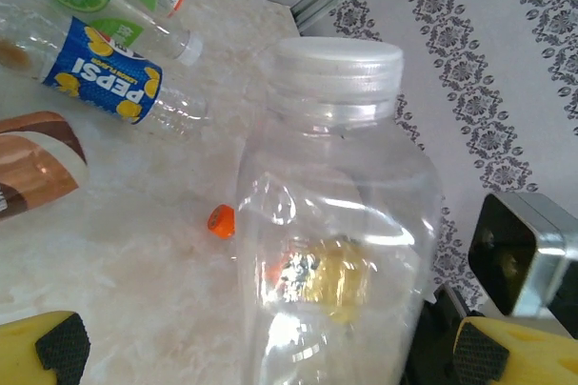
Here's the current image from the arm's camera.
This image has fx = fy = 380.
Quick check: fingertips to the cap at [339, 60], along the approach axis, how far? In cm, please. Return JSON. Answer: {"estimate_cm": 3.9}
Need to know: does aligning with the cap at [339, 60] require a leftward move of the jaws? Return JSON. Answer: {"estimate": false}
